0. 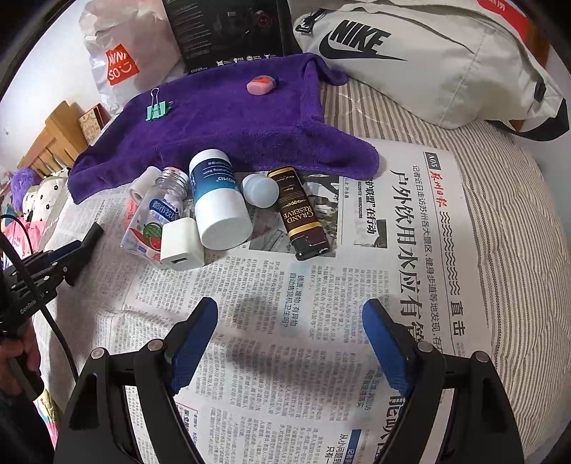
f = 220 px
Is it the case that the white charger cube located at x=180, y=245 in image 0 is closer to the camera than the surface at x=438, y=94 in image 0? Yes
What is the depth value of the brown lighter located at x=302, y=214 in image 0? The photo places the brown lighter located at x=302, y=214 in image 0 at a depth of 14.8 cm.
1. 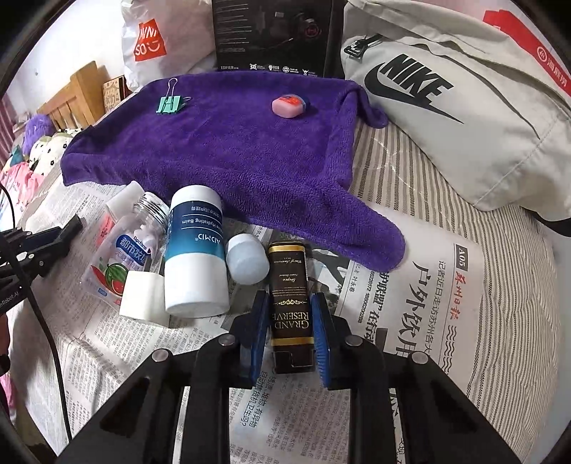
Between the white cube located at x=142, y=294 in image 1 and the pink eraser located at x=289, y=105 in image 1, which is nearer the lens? Of the two, the pink eraser located at x=289, y=105 in image 1 and the white cube located at x=142, y=294 in image 1, the one nearest the camera is the white cube.
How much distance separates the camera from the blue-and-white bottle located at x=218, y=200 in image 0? Measured from the camera, the blue-and-white bottle located at x=218, y=200 in image 0 is 13.2 cm away.
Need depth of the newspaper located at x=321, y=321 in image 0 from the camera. The range from the camera to the newspaper located at x=321, y=321 in image 0 is 12.3 cm.
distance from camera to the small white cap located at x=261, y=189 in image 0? The camera is separated from the small white cap located at x=261, y=189 in image 0 by 14.6 cm.
